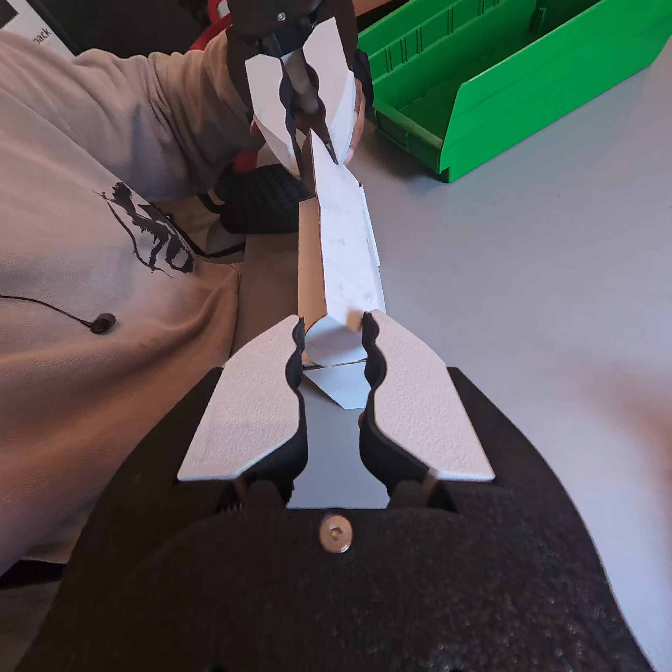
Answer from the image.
Operator: What is the distance between the camera and the spot at column 330, row 10?
(A) 344 millimeters
(B) 191 millimeters
Robot: B
Operator: Estimate depth: the spot at column 615, row 69.
(A) 468 millimeters
(B) 724 millimeters
(C) 302 millimeters
Robot: C
Operator: Depth to the spot at column 587, row 54, please.
(A) 170 millimeters
(B) 435 millimeters
(C) 272 millimeters
(D) 696 millimeters
Robot: C
Operator: I need to know which of the spot at column 386, row 221 and the spot at column 280, row 412 is farther from the camera.
(A) the spot at column 386, row 221
(B) the spot at column 280, row 412
Robot: A
